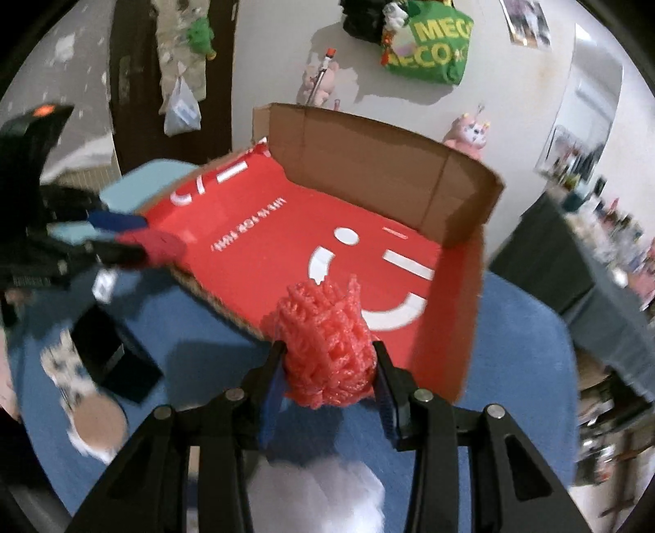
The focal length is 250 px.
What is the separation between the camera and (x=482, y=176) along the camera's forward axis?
9.65 inches

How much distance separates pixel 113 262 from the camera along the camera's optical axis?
12.1 centimetres

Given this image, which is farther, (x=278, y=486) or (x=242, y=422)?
(x=278, y=486)

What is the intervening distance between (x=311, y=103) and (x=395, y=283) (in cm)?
108.1

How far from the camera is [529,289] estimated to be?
0.720 meters

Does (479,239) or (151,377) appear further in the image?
(479,239)

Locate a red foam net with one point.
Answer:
[328, 349]

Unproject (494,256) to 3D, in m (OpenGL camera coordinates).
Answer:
(0.884, 0.147, -1.119)

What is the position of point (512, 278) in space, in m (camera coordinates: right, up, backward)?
(0.810, 0.026, -0.887)

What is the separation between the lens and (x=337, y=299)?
115mm

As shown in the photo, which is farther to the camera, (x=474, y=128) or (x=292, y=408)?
(x=474, y=128)

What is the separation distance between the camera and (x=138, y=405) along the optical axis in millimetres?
152

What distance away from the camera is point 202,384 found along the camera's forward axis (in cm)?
17.9

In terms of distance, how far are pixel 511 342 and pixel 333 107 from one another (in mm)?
1229

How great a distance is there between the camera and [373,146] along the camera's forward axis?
29.6 centimetres

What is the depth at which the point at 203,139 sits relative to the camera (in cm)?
121.3

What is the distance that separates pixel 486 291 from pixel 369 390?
280mm
